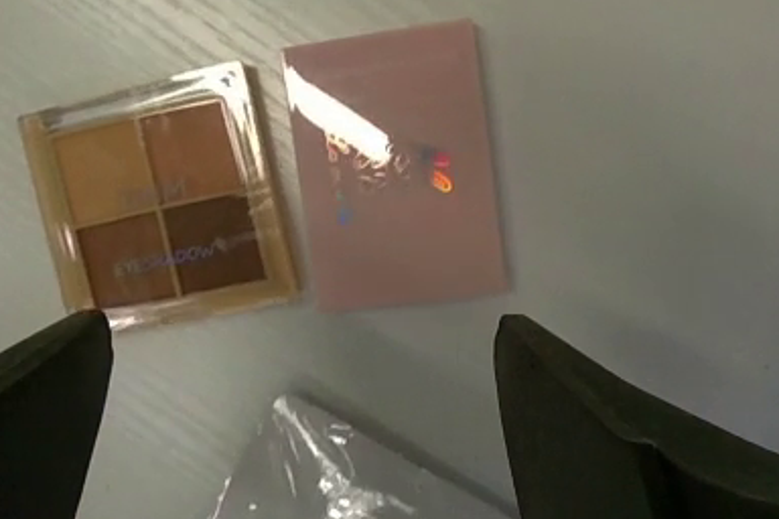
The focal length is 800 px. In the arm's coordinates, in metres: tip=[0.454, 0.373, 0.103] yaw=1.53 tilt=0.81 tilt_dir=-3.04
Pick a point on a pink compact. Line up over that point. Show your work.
Pink compact: pixel (394, 163)
Spot straight below the gripper: (348, 276)
Offset right in the picture ≈ 0.013 m
Offset up in the picture ≈ 0.032 m
Picture right, in the arm's axes = (cos(yaw), sin(yaw)) = (cos(1.53), sin(1.53)) = (0.041, 0.999)
Picture up, in the arm's axes = (-sin(yaw), cos(yaw)) = (-0.999, 0.041)
Move = offset right × picture right + offset up × picture up = 0.013 × (0.041, 0.999) + 0.032 × (-0.999, 0.041) = (-0.031, 0.014) m
Target = tip + move = (0.454, 0.373) + (-0.031, 0.014) = (0.423, 0.387) m
Distance to move = √((-0.031)² + 0.014²) = 0.034 m
Lined up to begin with (within 0.02 m)? 0.034 ≥ 0.02, so no
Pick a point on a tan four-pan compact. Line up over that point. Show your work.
Tan four-pan compact: pixel (163, 219)
Spot straight below the gripper: (348, 276)
Offset right in the picture ≈ -0.053 m
Offset up in the picture ≈ 0.015 m
Picture right, in the arm's axes = (cos(yaw), sin(yaw)) = (cos(1.53), sin(1.53)) = (0.041, 0.999)
Picture up, in the arm's axes = (-sin(yaw), cos(yaw)) = (-0.999, 0.041)
Move = offset right × picture right + offset up × picture up = -0.053 × (0.041, 0.999) + 0.015 × (-0.999, 0.041) = (-0.017, -0.052) m
Target = tip + move = (0.454, 0.373) + (-0.017, -0.052) = (0.437, 0.321) m
Distance to move = √((-0.017)² + (-0.052)²) = 0.055 m
Lined up to begin with (within 0.02 m)? 0.055 ≥ 0.02, so no
